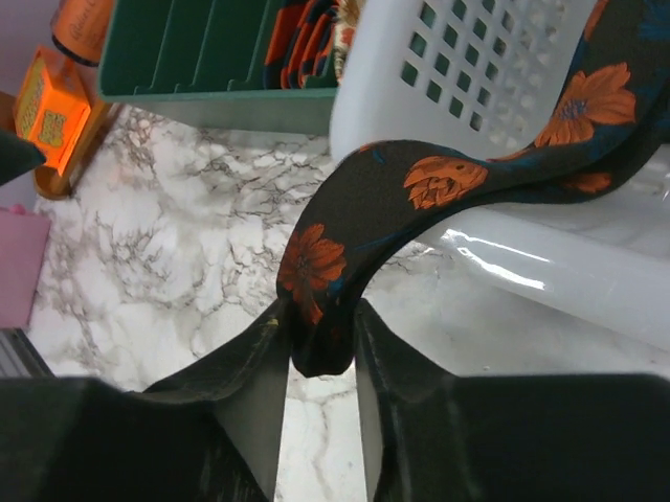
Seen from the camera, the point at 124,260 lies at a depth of 44.6 cm.
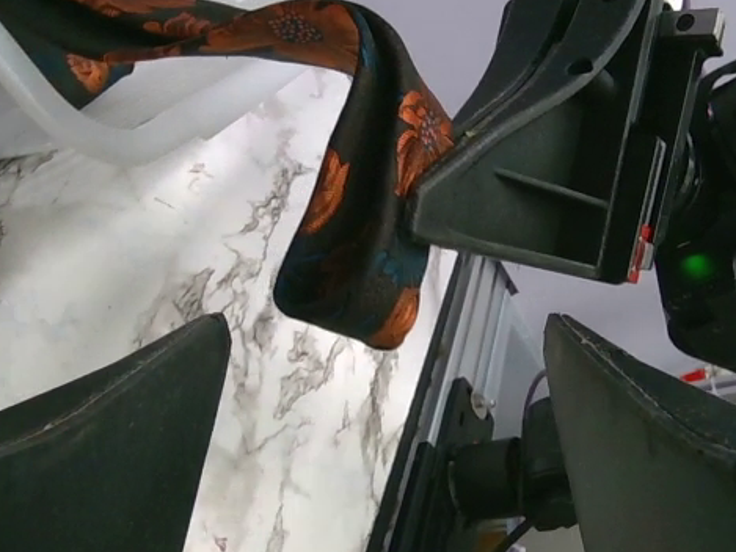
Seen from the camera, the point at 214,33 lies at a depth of 17.5 cm.
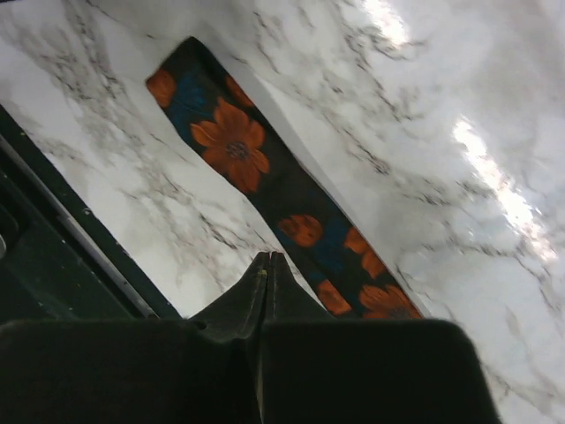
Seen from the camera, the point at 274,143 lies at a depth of 17.1 cm.
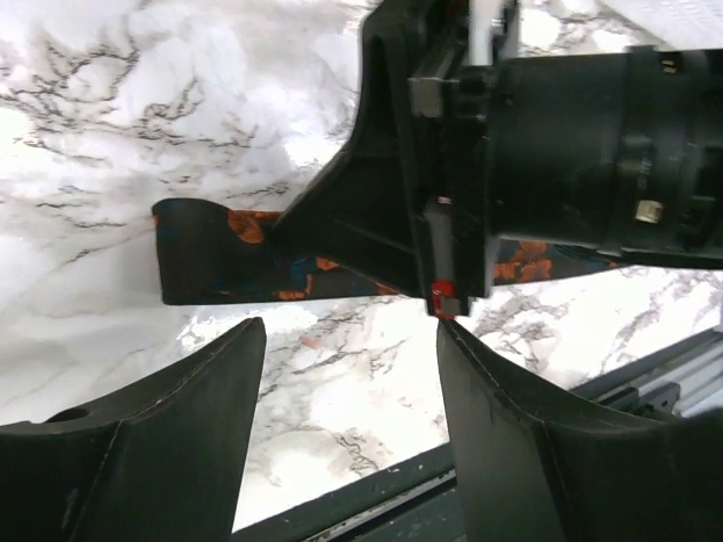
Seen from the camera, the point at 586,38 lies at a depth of 36.3 cm.
